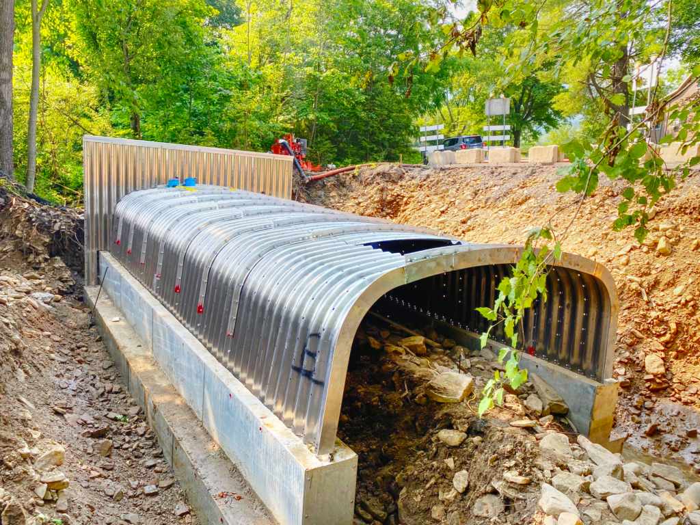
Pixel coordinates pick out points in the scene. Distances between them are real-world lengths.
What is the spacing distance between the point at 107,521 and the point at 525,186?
12937 millimetres

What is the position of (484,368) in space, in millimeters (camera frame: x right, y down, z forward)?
(1678, 1328, 6449)

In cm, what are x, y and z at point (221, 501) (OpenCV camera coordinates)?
(-111, 206, 445)

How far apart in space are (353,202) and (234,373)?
13.4 metres

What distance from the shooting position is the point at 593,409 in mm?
6062

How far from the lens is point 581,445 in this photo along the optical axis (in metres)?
4.96

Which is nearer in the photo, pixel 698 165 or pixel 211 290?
pixel 211 290

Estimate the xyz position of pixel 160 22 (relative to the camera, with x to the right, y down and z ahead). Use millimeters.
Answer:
(-6400, -8083, 17422)

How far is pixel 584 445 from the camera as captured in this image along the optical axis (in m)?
4.88

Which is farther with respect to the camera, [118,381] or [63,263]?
[63,263]

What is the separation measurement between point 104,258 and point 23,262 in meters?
1.95

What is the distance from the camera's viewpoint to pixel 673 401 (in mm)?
8430

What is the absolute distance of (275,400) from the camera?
4586mm

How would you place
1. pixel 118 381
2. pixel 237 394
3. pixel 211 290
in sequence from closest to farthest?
pixel 237 394
pixel 211 290
pixel 118 381

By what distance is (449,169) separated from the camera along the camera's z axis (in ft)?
56.5

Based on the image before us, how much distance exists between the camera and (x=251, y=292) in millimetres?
5352

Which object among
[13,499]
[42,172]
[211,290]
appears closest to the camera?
[13,499]

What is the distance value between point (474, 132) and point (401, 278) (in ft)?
106

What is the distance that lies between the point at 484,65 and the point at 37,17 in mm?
21940

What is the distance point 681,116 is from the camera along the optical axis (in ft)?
8.66

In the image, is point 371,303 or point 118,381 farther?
point 118,381

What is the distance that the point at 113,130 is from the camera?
19.3 meters

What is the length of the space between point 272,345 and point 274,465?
1095 millimetres
